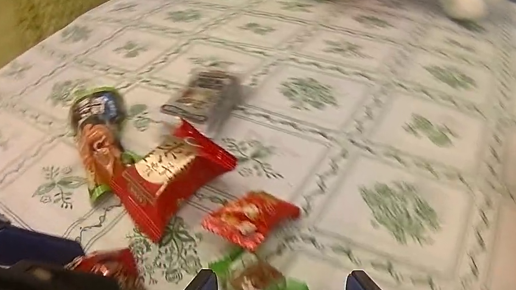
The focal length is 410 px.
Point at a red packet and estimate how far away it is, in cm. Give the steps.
Location: (246, 221)
Opposite edges: (236, 198), (266, 237)
Span in pixels = sqrt((266 - 236)^2 + (237 - 198)^2) = 49 px
Physical span ≈ 2.5 cm
Distance from the camera = focal length * physical span / span in pixels = 410 * 2.5 / 49 = 20.9 cm
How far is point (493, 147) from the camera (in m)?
0.266
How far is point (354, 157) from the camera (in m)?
0.260
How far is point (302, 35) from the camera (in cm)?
39.2
